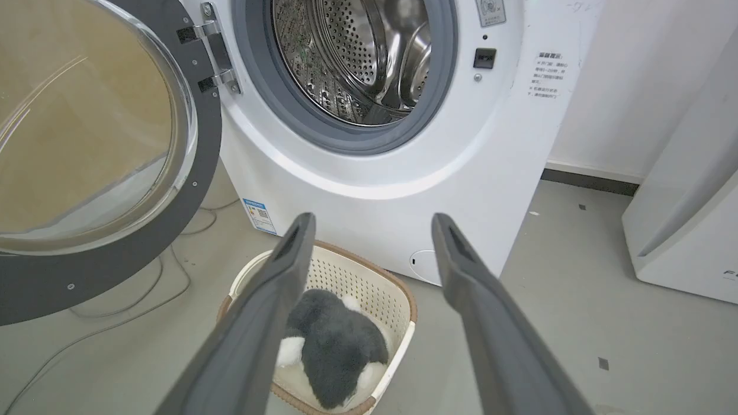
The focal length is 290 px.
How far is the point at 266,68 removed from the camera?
1.599 feet

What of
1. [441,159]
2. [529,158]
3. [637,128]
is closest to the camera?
[529,158]

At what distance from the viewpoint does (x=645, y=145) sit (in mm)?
730

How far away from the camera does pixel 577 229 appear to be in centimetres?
75.3

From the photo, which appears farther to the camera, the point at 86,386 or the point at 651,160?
the point at 651,160

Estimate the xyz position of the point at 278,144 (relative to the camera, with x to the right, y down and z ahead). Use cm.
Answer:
(-17.4, -12.2, 55.9)

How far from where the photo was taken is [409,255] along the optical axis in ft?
1.935

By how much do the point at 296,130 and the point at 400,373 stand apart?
18.71 inches

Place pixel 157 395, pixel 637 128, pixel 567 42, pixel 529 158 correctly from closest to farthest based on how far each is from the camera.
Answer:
pixel 567 42 → pixel 529 158 → pixel 157 395 → pixel 637 128

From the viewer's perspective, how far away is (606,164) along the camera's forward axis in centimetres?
80.1

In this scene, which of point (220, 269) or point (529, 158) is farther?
point (220, 269)

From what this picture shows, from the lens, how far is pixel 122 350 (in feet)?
1.942

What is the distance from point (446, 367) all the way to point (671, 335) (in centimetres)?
44.3

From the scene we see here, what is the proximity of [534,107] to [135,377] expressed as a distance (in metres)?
0.810

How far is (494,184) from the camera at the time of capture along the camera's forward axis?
410mm

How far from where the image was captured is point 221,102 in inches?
20.85

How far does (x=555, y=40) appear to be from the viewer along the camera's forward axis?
28.0 centimetres

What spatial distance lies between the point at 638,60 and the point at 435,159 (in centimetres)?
59.9

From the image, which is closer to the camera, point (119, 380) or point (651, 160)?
point (119, 380)

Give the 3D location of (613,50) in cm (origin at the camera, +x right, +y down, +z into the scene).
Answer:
(55.5, -35.6, 63.9)

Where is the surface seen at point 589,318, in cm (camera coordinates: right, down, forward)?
(44.3, 22.4, 58.1)

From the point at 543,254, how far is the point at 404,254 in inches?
14.33

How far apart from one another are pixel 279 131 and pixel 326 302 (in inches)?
12.83
